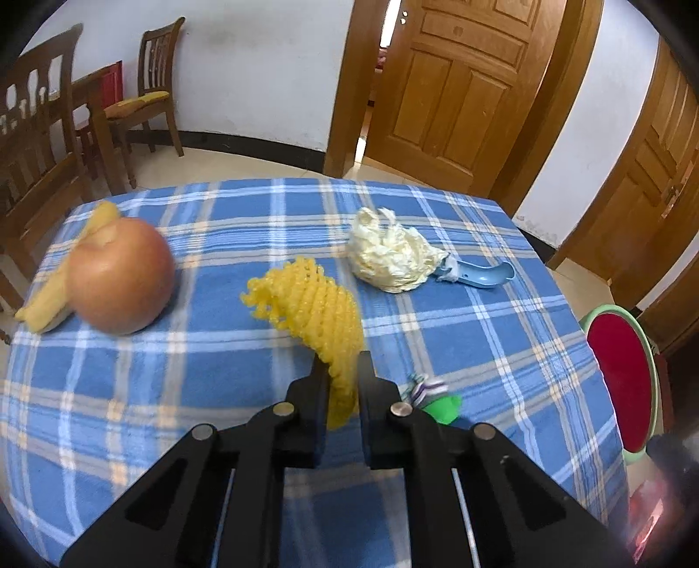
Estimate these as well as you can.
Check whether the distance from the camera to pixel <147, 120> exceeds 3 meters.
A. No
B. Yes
A

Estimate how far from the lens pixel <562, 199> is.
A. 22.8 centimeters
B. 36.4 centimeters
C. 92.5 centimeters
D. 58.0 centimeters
C

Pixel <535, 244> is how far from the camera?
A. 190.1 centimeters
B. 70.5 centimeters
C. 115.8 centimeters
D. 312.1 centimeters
C

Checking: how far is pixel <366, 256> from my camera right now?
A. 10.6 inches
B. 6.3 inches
B

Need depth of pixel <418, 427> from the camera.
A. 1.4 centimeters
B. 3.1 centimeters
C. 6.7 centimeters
C

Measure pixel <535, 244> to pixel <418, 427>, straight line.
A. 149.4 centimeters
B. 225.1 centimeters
A

